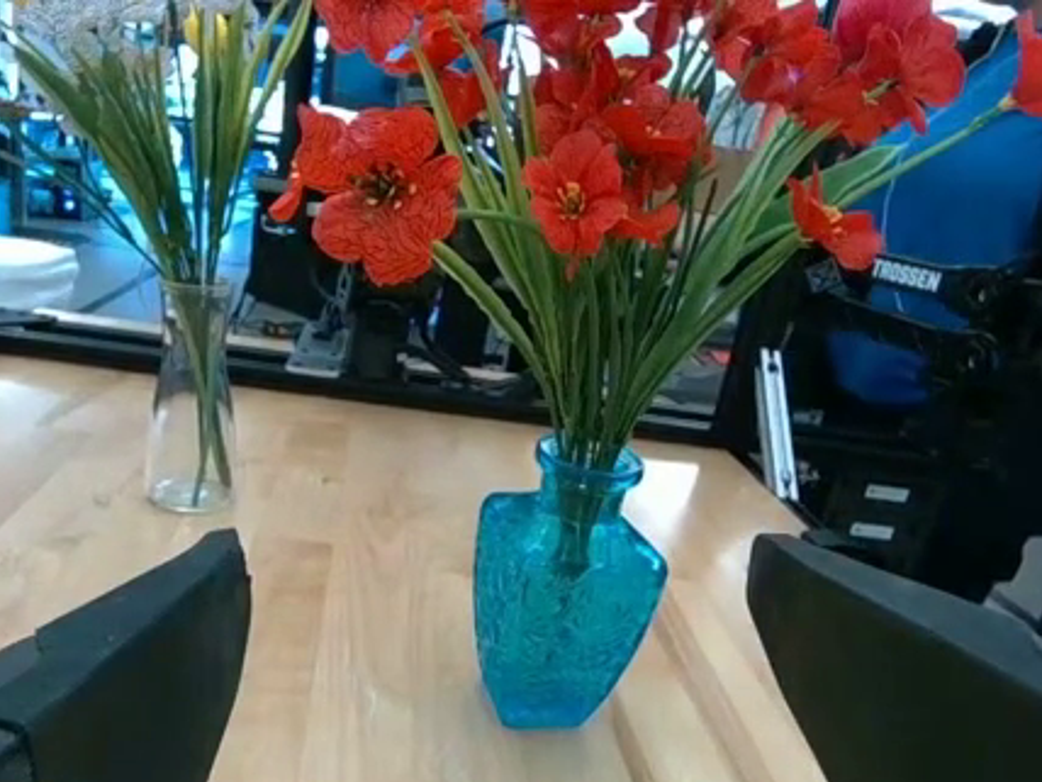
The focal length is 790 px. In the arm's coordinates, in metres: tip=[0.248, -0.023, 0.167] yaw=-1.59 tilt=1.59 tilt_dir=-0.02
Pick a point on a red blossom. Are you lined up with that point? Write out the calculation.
Red blossom: pixel (573, 179)
Going straight down, the gripper lands: below the image
Offset right in the image ≈ 0.022 m
Offset up in the image ≈ 0.142 m
Image right, in the arm's axes = (cos(yaw), sin(yaw)) = (cos(-1.59), sin(-1.59)) = (-0.019, -1.000)
Image up, in the arm's axes = (-sin(yaw), cos(yaw)) = (1.000, -0.019)
Move = offset right × image right + offset up × image up = 0.022 × (-0.019, -1.000) + 0.142 × (1.000, -0.019) = (0.142, -0.025) m
Target = tip + move = (0.248, -0.023) + (0.142, -0.025) = (0.390, -0.048) m
Length of the move = √(0.142² + (-0.025)²) = 0.144 m
Lined up (within 0.02 m)? 0.144 ≥ 0.02, so no
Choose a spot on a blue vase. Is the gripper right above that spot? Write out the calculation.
Blue vase: pixel (566, 571)
Going straight down, the gripper lands: below the image
Offset right in the image ≈ 0.058 m
Offset up in the image ≈ 0.190 m
Image right, in the arm's axes = (cos(yaw), sin(yaw)) = (cos(-1.59), sin(-1.59)) = (-0.019, -1.000)
Image up, in the arm's axes = (-sin(yaw), cos(yaw)) = (1.000, -0.019)
Move = offset right × image right + offset up × image up = 0.058 × (-0.019, -1.000) + 0.190 × (1.000, -0.019) = (0.189, -0.062) m
Target = tip + move = (0.248, -0.023) + (0.189, -0.062) = (0.437, -0.085) m
Length of the move = √(0.189² + (-0.062)²) = 0.199 m
Lined up (within 0.02 m)? 0.199 ≥ 0.02, so no
